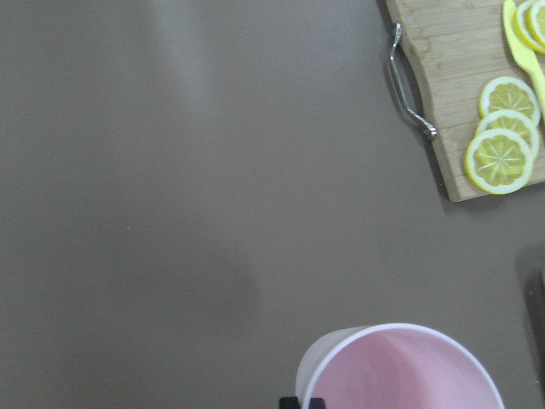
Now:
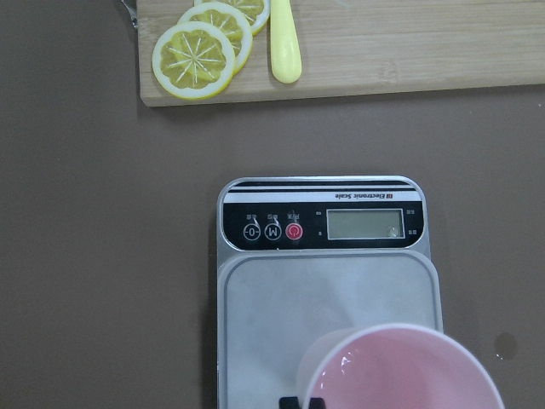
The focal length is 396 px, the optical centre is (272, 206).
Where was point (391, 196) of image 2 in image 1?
out of view
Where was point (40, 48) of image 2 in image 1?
[350, 164]
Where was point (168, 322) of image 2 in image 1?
[520, 385]
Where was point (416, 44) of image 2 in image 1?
out of view
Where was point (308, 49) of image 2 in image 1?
out of view
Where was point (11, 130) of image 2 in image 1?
[348, 240]
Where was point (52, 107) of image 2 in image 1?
[375, 215]
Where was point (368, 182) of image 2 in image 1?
out of view
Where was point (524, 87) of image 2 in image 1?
out of view
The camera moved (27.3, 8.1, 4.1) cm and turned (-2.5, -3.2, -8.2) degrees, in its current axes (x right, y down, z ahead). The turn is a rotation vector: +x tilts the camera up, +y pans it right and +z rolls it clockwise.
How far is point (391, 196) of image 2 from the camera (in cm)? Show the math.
Match in image 1: out of view, so can't triangulate
Depth ≈ 27.8 cm
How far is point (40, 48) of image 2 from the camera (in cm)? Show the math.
Match in image 1: (350, 164)
Lens distortion: small
With the camera's turn undone = (350, 164) rotated by (2.5, 3.2, 8.2) degrees = (380, 159)
Shift in x = 380 − 40 = 340 px
Pixels from centre = 380 − 272 = 108 px
Depth = (focal length × move right − pixels from centre × move ahead) / shift = (396 × 27.3 − 108 × 4.1) / 340 = (10810.8 − 442.8) / 340 = 10368 / 340 = 30.5 cm
